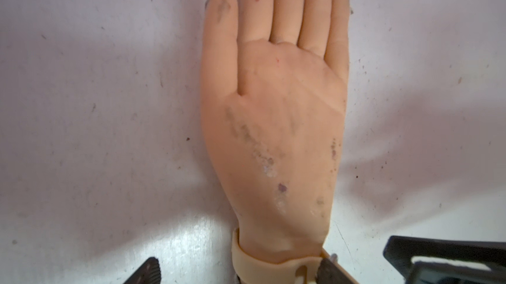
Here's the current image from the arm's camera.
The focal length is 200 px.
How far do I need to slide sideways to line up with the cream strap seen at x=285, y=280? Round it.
0.03 metres to the right
